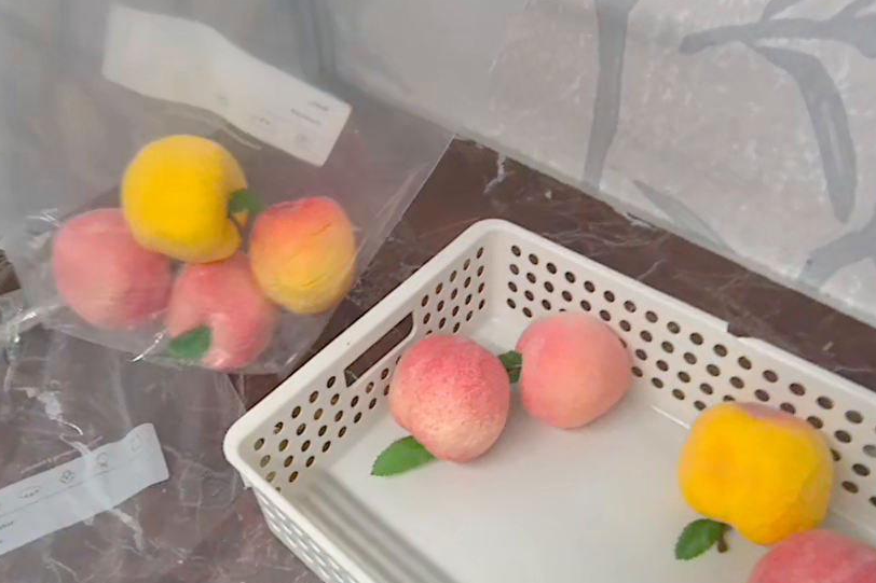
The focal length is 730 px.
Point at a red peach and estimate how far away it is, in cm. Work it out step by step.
Pixel: (450, 387)
Endpoints: (399, 362), (502, 430)
Apparent span = sqrt((502 - 399)**2 + (430 - 362)**2) = 123 px
Real span ~ 7.5 cm
Depth = focal length * real span / apparent span = 730 * 7.5 / 123 = 44.5 cm
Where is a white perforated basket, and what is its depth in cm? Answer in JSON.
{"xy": [508, 567], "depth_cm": 43.3}
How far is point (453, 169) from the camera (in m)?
0.713
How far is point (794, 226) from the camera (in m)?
0.571
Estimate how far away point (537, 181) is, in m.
0.685
